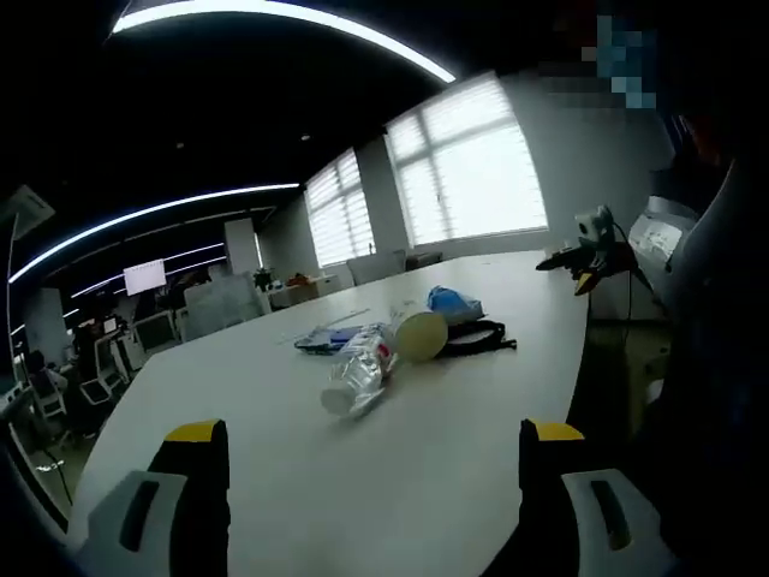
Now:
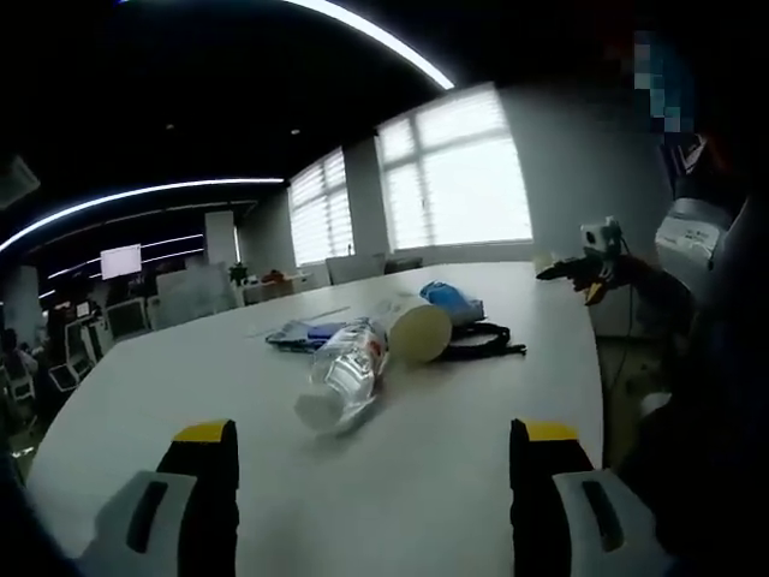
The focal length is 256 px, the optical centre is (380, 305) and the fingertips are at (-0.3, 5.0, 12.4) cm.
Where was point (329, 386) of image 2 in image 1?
[345, 382]
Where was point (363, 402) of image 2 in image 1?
[373, 393]
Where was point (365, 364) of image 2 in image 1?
[373, 364]
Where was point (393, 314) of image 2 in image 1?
[398, 319]
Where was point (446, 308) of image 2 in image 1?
[447, 310]
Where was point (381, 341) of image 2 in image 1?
[389, 344]
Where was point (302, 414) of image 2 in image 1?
[325, 404]
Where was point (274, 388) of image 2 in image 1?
[302, 387]
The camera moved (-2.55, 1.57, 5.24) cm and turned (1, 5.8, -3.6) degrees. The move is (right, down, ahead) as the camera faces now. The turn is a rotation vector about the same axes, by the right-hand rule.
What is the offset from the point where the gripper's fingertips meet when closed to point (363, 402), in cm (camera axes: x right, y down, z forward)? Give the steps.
Same point in image 1: (373, 393)
Lens distortion: small
Corrected for the turn = (373, 393) rotated by (-1, -5.8, 3.6) degrees = (341, 397)
Shift in x = 341 - 363 = -22 px
Pixels from centre = 341 - 380 = -39 px
Depth = (focal length * move right - pixels from centre * move ahead) / shift = (256 * (-2.55) - (-39) * 5.24) / (-22) = (-652.8 - (-204.36)) / (-22) = -448.44 / (-22) = 20.4 cm
Right of the camera: about -1.4 cm
Down from the camera: about 8.1 cm
From the fingertips = (right, down, depth) - fingertips = (-1.4, 8.1, 20.4) - (-0.3, 5.0, 12.4) = (-1.1, 3.1, 8.0) cm
Between the fingers? no
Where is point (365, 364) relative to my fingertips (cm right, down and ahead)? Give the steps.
Same point in image 1: (373, 364)
Lens distortion: small
Corrected for the turn = (373, 364) rotated by (-1, -5.8, 3.6) degrees = (343, 368)
Shift in x = 343 - 365 = -22 px
Pixels from centre = 343 - 380 = -37 px
Depth = (focal length * move right - pixels from centre * move ahead) / shift = (256 * (-2.55) - (-37) * 5.24) / (-22) = (-652.8 - (-193.88)) / (-22) = -458.92 / (-22) = 20.9 cm
Right of the camera: about -1.2 cm
Down from the camera: about 5.0 cm
From the fingertips = (right, down, depth) - fingertips = (-1.2, 5.0, 20.9) - (-0.3, 5.0, 12.4) = (-0.9, 0.0, 8.5) cm
Between the fingers? no
